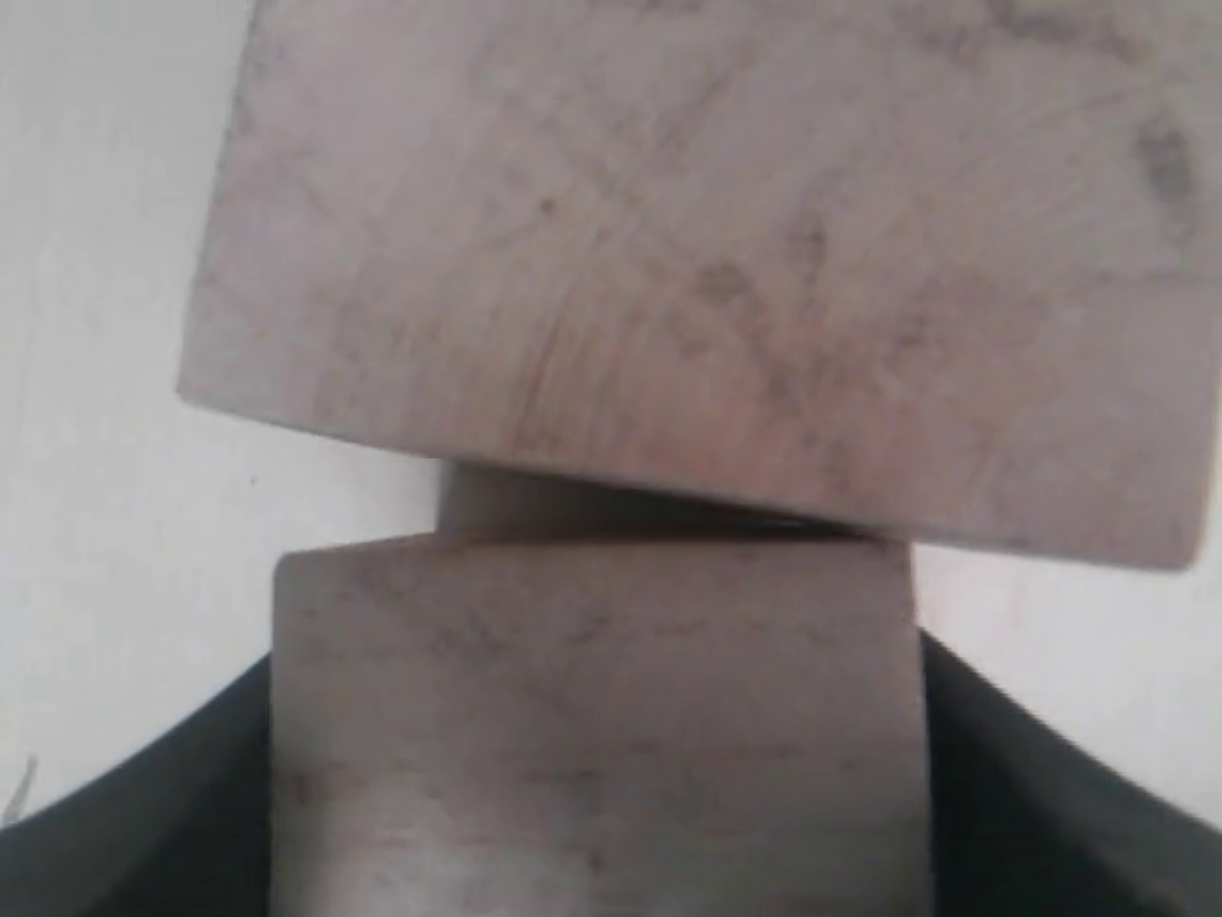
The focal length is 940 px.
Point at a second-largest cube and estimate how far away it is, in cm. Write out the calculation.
Location: (594, 726)
Edges: (273, 727), (925, 727)
Apparent span = 925 - 273 = 652 px
Physical span: about 5.6 cm
Distance from the camera = focal length * physical span / apparent span = 940 * 5.6 / 652 = 8.1 cm
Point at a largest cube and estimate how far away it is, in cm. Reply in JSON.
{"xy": [707, 251], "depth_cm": 7.1}
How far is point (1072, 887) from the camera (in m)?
0.068
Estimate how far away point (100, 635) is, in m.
0.145
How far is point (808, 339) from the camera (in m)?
0.070
